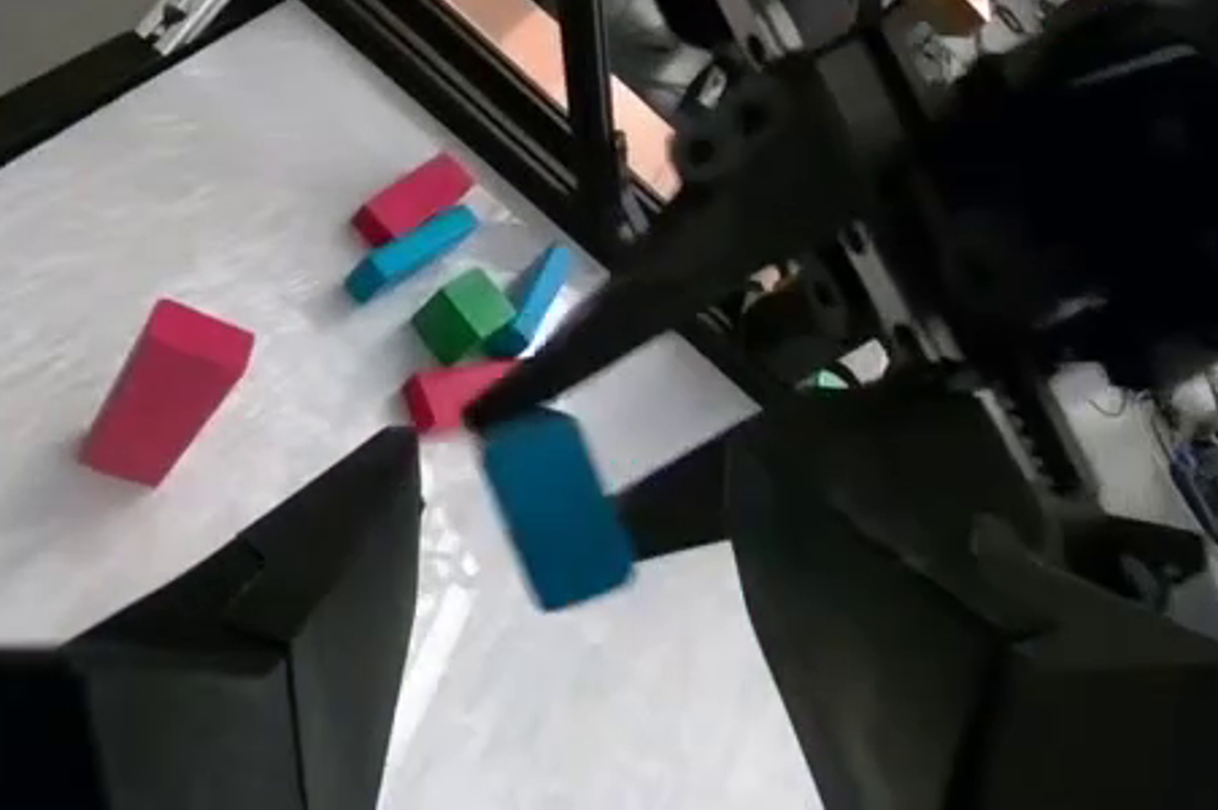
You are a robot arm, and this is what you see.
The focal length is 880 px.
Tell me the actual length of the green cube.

I'd say 4.3 cm.

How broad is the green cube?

2.9 cm wide.

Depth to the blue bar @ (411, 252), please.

Looks like 40.5 cm.

